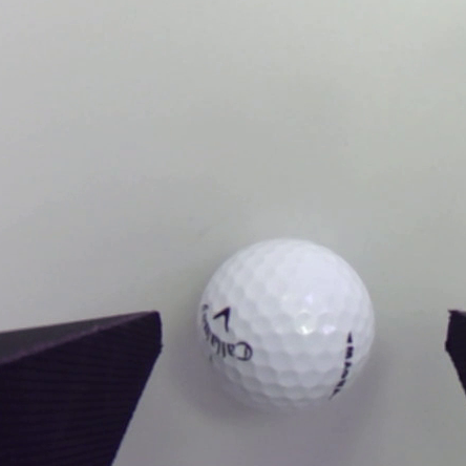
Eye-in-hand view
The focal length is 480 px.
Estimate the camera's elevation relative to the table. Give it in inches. ~5.1 in.
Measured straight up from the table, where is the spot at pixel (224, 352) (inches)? ~1.5 in.
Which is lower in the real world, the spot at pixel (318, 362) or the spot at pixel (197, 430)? The spot at pixel (197, 430).
